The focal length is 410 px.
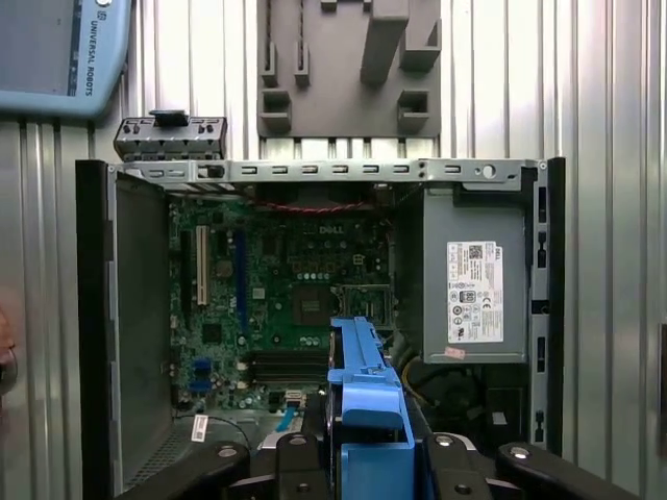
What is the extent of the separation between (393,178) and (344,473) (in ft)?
0.73

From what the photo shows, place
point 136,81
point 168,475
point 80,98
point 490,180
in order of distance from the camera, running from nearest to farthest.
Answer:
1. point 168,475
2. point 490,180
3. point 80,98
4. point 136,81

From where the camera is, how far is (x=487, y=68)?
46.7 centimetres

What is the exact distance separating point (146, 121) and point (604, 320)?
0.52 meters

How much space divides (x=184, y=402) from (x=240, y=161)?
0.983 feet

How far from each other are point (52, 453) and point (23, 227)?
0.881ft

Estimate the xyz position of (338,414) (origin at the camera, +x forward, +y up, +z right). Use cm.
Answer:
(12.6, -4.8, 0.1)

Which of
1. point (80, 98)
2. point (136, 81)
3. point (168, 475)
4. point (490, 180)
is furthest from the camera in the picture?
point (136, 81)

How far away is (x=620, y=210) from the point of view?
468 millimetres

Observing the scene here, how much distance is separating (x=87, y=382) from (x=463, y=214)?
0.31 metres

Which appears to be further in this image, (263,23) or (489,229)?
(263,23)

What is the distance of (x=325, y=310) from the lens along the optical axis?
45.9cm

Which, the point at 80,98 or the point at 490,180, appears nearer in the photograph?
the point at 490,180

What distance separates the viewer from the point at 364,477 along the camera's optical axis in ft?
0.37

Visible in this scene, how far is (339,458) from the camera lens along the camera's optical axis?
0.12 m

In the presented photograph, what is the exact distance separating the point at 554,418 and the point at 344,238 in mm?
258

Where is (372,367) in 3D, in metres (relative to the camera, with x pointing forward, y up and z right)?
(0.154, -0.042, 0.015)

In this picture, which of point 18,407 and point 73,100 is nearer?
point 73,100

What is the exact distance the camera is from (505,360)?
0.32 meters

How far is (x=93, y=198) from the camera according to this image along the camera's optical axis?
30.1 cm

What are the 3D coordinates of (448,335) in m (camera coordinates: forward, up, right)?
(0.316, -0.062, 0.088)

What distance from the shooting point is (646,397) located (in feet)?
1.55

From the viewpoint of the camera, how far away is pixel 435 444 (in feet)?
0.35
